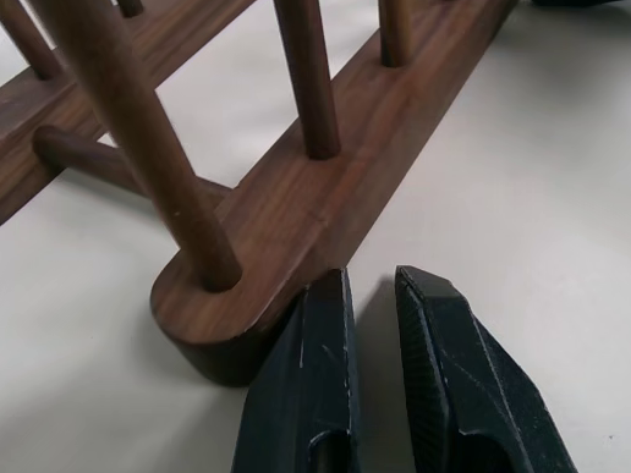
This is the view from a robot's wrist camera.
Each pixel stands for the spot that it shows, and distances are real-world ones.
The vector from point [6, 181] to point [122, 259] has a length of 1.9 inches.
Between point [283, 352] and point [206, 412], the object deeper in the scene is point [206, 412].
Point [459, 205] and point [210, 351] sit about 2.8 inches from each other.
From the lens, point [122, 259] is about 5.0 inches away.
